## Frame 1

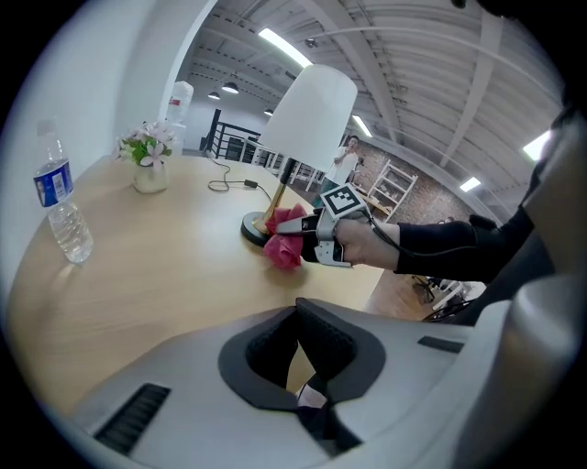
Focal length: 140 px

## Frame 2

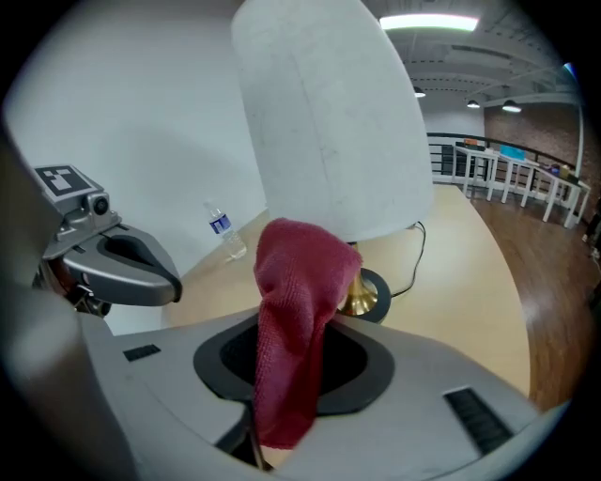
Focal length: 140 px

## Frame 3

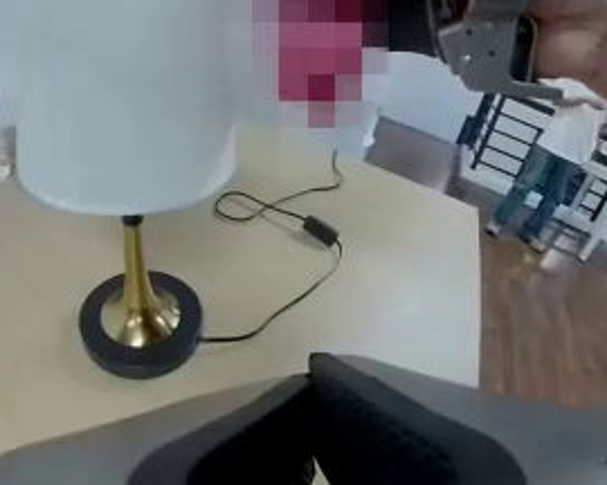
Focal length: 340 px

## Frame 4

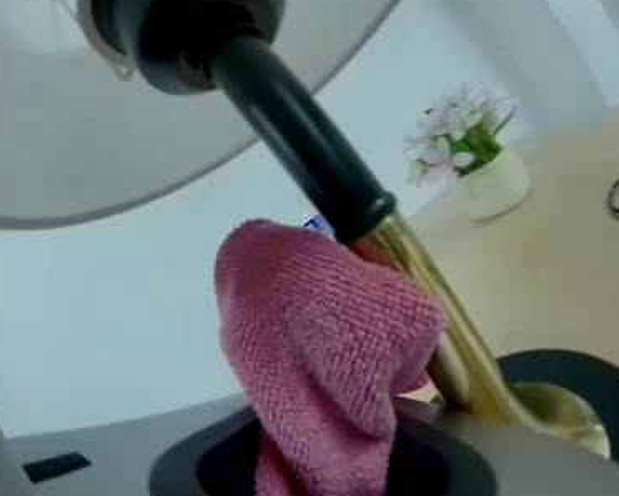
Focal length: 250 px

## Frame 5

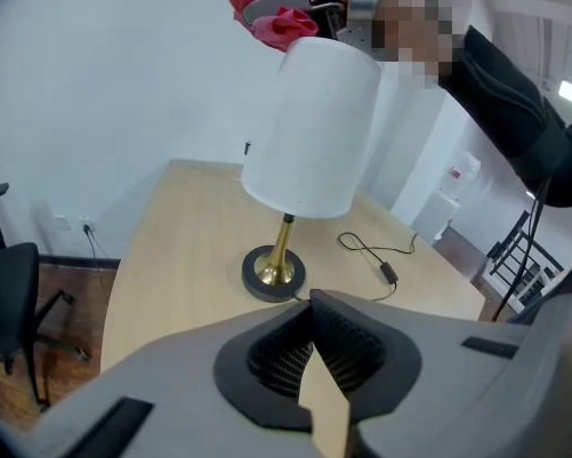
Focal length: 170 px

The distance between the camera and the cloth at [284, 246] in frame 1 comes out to 0.274 m.
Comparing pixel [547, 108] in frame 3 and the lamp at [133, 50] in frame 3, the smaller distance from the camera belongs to the lamp at [133, 50] in frame 3.
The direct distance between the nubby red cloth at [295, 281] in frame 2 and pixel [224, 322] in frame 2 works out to 0.048 m.
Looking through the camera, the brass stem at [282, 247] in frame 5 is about 0.312 m away.
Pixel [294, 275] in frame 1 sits 0.301 m from the camera.
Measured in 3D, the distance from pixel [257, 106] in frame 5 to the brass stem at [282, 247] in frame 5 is 0.686 m.
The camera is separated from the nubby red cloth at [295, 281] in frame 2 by 0.076 m.
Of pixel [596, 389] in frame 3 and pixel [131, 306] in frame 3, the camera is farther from pixel [596, 389] in frame 3.
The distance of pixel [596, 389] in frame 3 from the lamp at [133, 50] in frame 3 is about 2.208 m.
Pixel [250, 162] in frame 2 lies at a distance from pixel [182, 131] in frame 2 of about 0.388 m.
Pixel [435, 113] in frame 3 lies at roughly 4.279 m from the camera.
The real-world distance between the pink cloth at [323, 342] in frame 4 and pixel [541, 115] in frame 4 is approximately 1.250 m.
